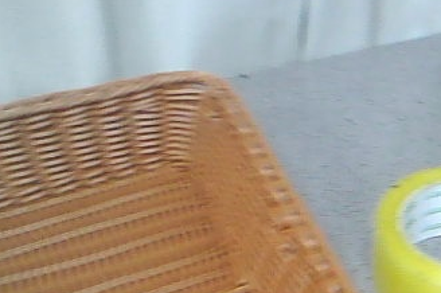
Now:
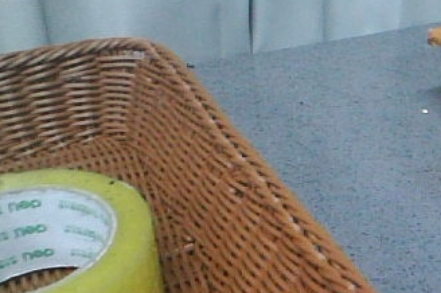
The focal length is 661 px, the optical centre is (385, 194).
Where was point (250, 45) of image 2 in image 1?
[302, 51]
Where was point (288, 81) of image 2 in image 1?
[336, 94]
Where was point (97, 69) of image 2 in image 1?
[163, 101]
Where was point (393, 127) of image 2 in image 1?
[435, 148]
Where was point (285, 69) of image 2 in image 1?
[333, 80]
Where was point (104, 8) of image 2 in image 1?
[165, 26]
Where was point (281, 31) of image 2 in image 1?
[330, 40]
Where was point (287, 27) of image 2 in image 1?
[335, 36]
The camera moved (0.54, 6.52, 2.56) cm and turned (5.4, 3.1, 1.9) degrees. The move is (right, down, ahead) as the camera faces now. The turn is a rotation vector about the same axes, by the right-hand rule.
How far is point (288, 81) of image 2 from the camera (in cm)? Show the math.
Match in image 1: (336, 94)
Lens distortion: small
With the camera's turn undone = (336, 94) rotated by (-5.4, -3.1, -1.9) degrees = (298, 159)
Parallax in y = 159 − 81 = 78 px
Pixels from centre = 159 − 194 = -35 px
Depth = (focal length × move down − pixels from centre × move ahead) / parallax = (661 × 6.52 − (-35) × 2.56) / 78 = (4309.72 − (-89.6)) / 78 = 4399.32 / 78 = 56.4 cm
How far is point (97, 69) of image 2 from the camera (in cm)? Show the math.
Match in image 1: (163, 101)
Lens distortion: small
With the camera's turn undone = (163, 101) rotated by (-5.4, -3.1, -1.9) degrees = (122, 171)
Parallax in y = 171 − 69 = 102 px
Pixels from centre = 171 − 194 = -23 px
Depth = (focal length × move down − pixels from centre × move ahead) / parallax = (661 × 6.52 − (-23) × 2.56) / 102 = (4309.72 − (-58.88)) / 102 = 4368.6 / 102 = 42.8 cm
